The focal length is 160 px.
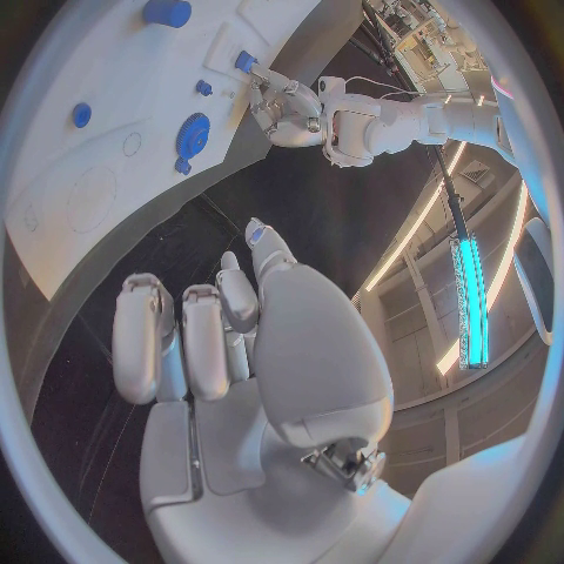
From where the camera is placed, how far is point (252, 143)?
1.456 ft

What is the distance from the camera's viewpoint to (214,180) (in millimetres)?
389

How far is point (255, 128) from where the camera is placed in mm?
384

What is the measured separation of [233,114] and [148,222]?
0.231 meters

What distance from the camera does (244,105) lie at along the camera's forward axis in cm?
25.1

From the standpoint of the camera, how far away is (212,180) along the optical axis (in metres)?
0.378

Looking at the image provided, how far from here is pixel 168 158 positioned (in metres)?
0.177

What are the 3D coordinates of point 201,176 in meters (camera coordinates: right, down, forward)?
(-0.172, -0.194, 0.315)

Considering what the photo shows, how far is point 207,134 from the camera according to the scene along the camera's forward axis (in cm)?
19.5

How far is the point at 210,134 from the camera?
0.233m

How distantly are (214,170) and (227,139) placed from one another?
0.267 feet

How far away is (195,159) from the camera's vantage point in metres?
0.246

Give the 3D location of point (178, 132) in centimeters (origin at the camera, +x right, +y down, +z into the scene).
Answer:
(-13.5, -16.5, 15.8)

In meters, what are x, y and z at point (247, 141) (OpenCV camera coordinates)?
(-0.085, -0.332, 0.399)
